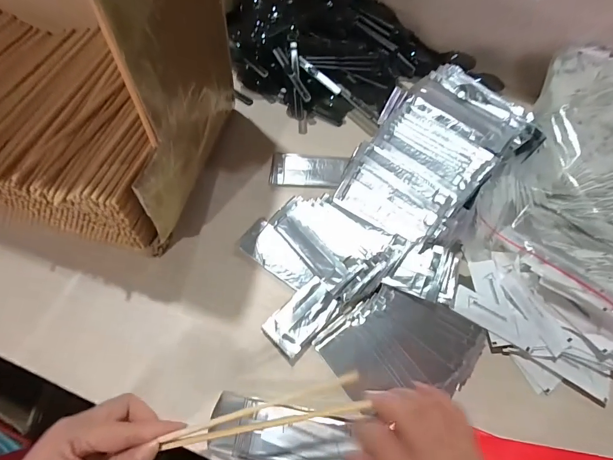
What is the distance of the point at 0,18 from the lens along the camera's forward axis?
1.453ft

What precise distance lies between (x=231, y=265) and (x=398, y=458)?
25.3 centimetres

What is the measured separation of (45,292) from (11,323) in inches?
1.67

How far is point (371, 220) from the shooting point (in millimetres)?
414

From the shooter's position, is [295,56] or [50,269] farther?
[295,56]

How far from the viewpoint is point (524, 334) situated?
1.222 feet

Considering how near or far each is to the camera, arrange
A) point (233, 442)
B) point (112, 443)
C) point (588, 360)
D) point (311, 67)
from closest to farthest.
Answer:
point (112, 443)
point (233, 442)
point (588, 360)
point (311, 67)

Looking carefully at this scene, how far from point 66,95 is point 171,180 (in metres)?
0.165

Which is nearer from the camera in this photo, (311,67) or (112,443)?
(112,443)

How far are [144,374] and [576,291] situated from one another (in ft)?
1.511

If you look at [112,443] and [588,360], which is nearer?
[112,443]

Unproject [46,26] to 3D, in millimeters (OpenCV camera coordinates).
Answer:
(-345, -269, 457)

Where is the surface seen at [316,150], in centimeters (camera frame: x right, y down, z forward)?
(1.4, -11.1, 48.0)

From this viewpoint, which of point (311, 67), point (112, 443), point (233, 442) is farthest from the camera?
point (311, 67)

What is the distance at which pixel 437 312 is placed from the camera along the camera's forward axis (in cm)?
38.2

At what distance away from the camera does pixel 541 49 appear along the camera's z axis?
475mm

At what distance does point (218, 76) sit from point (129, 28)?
17.1cm

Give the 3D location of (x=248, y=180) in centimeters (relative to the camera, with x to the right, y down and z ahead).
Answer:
(-7.7, -6.6, 45.9)

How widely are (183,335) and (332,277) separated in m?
0.175

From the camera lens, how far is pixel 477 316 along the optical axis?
38.2 cm

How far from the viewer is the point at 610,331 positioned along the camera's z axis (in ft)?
1.182

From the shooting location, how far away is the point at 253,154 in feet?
1.556

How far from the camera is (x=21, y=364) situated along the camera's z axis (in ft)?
1.163
